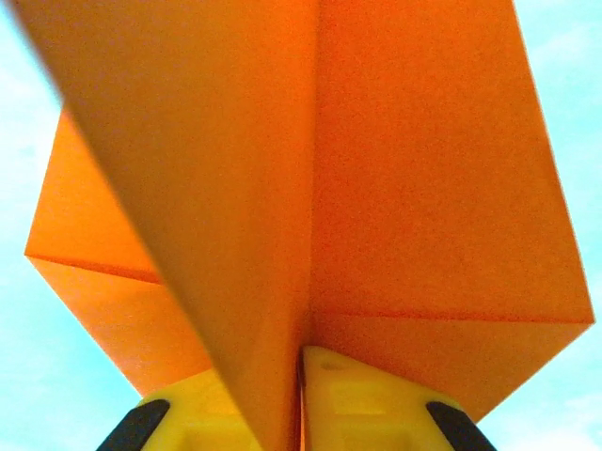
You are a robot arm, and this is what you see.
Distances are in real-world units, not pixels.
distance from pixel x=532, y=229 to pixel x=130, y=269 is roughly 8.3 centimeters
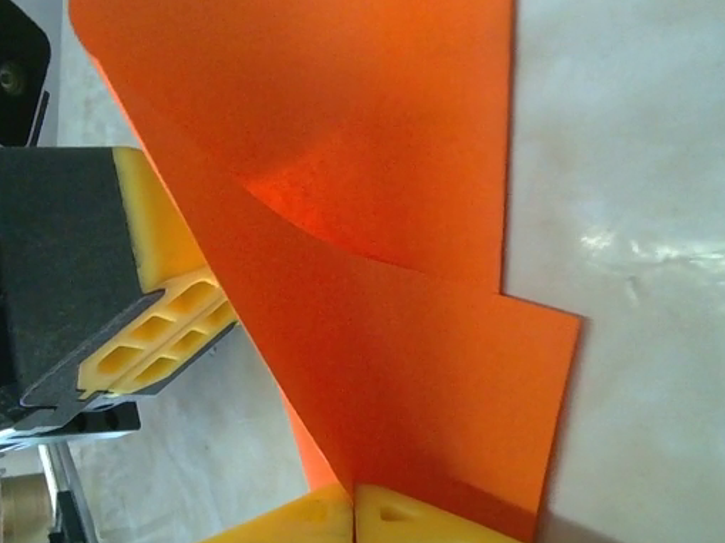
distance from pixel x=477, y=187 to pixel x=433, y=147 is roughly 1.1 centimeters
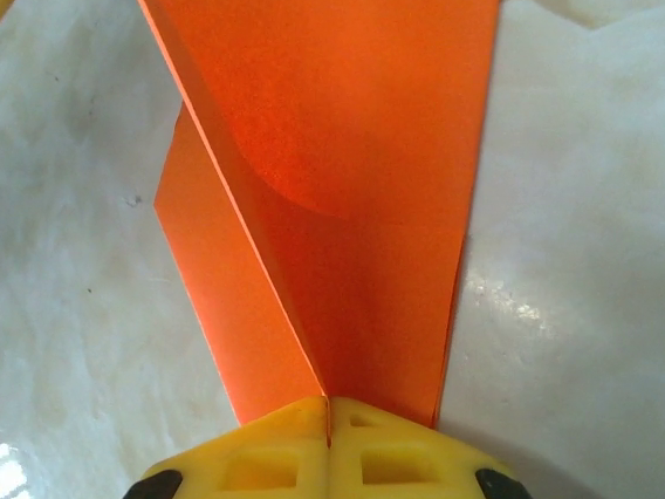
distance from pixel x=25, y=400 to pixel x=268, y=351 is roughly 10.9 centimeters
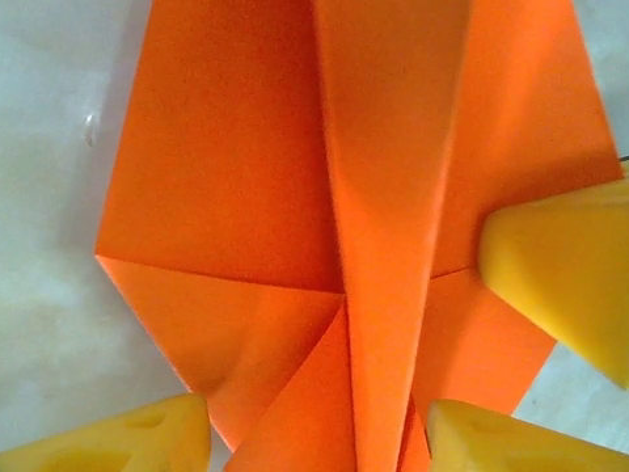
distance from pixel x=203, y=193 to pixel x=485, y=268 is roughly 5.8 centimeters
